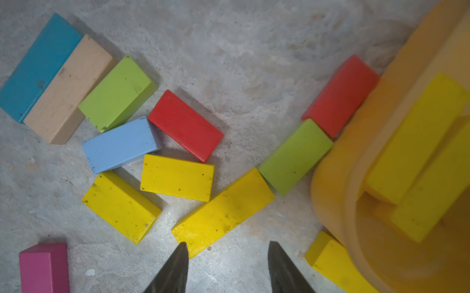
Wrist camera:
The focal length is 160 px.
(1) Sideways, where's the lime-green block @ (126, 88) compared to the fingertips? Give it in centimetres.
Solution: 8.8 centimeters left, approximately.
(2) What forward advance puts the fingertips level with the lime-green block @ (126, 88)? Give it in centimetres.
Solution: 8.6 centimeters ahead.
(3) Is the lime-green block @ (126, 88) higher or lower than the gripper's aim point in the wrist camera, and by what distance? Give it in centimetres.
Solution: About 7.3 centimeters up.
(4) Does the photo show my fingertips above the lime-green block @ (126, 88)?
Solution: No.
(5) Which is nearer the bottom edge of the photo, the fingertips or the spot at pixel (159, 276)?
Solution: The spot at pixel (159, 276) is nearer the bottom of the photo than the fingertips.
